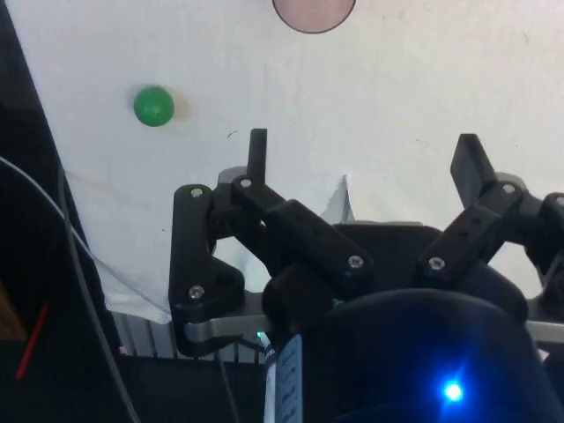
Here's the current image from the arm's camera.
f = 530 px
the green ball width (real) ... 4.2 cm
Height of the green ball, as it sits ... 4.2 cm
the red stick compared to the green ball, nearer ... the green ball
